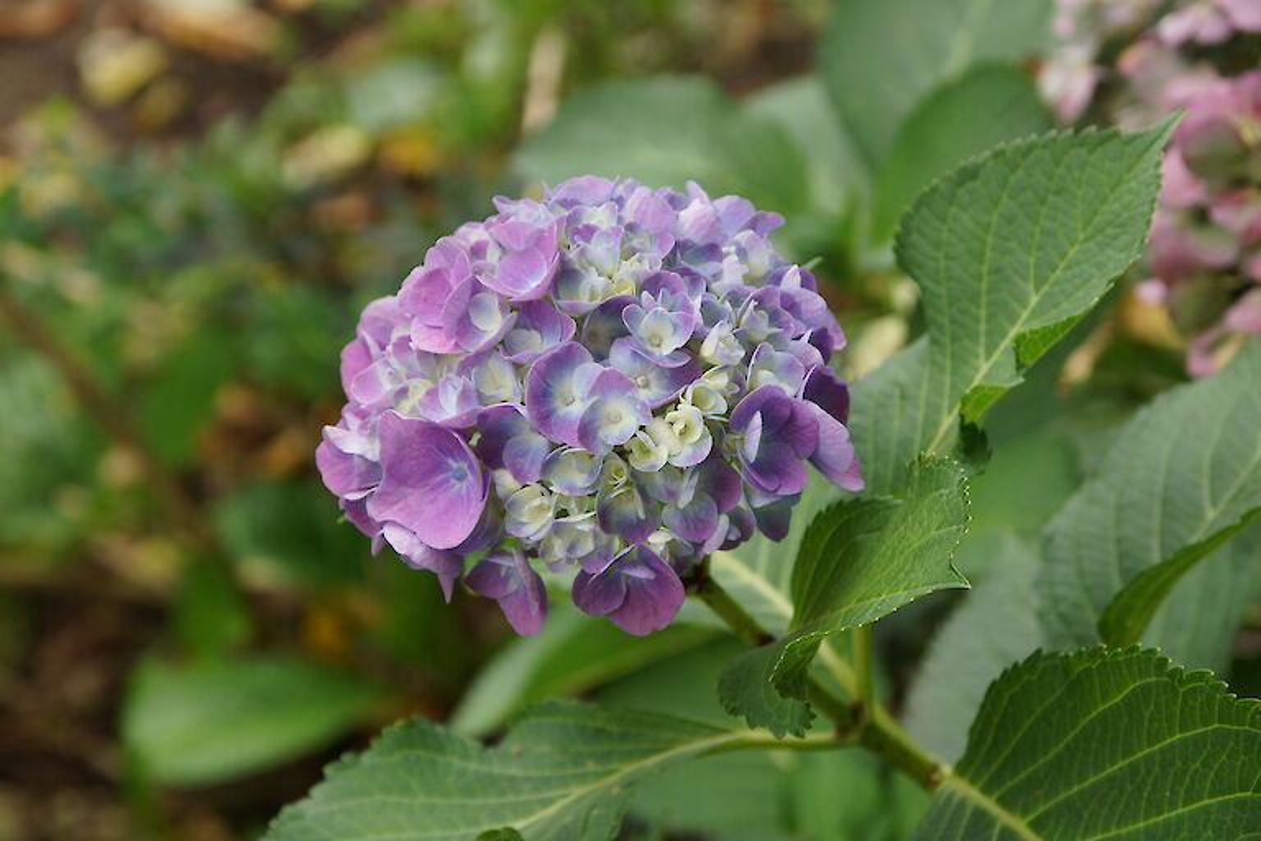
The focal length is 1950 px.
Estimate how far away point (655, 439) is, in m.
0.434
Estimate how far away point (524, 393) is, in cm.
44.0
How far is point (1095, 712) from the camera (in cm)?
47.1
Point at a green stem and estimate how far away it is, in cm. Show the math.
Position in the image: (833, 707)
Edge pixels: (688, 582), (935, 785)
Span in pixels = √((935 - 688)² + (785 - 582)²) = 320 px
True span ≈ 8.5 cm
Depth = focal length · true span / span in pixels = 1950 · 8.5 / 320 = 51.8 cm
